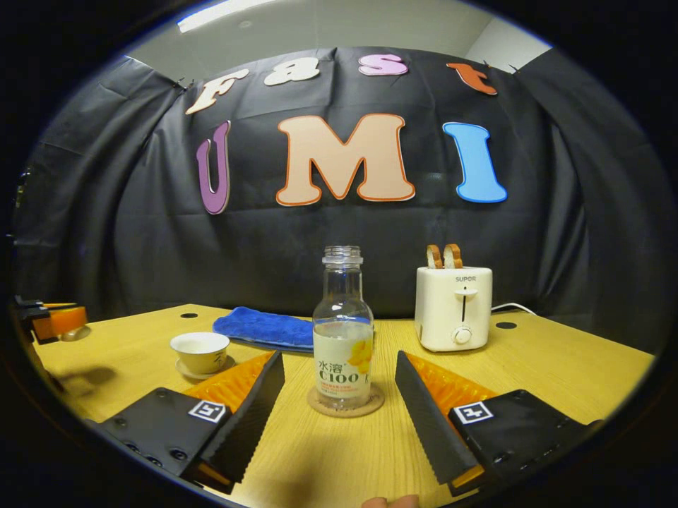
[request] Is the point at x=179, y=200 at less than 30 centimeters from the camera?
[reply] No.
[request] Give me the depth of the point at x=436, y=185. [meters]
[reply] 0.568 meters.
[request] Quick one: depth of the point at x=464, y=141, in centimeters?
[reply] 54.7 centimeters.
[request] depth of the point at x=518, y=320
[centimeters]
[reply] 46.4 centimeters.
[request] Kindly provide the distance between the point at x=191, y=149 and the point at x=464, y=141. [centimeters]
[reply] 97.3 centimeters.
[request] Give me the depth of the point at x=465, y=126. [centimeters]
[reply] 54.6 centimeters.
